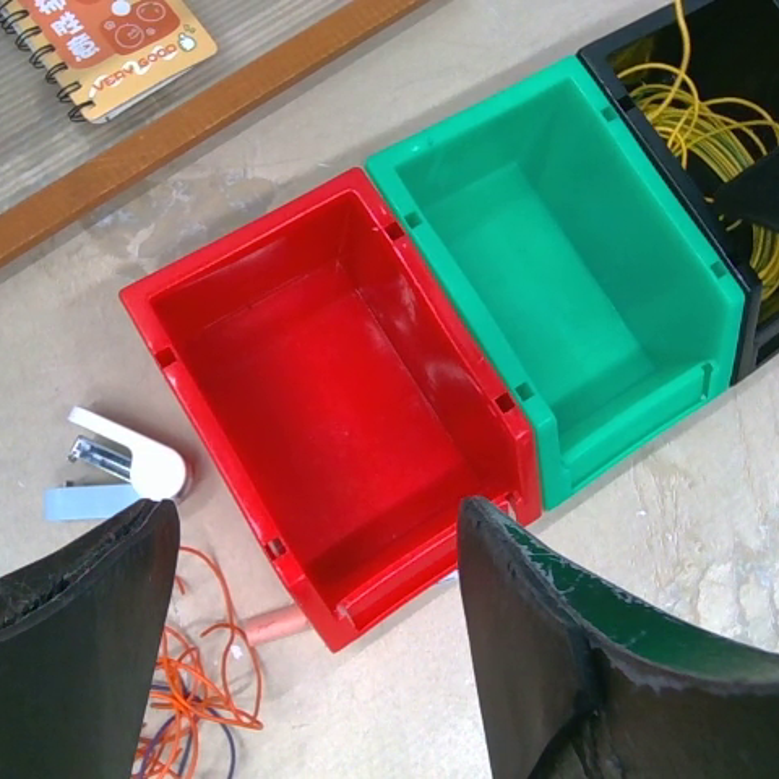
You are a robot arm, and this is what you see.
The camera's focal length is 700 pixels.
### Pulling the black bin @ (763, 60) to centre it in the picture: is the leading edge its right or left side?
Left.

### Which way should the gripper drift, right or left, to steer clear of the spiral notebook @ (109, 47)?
Right.

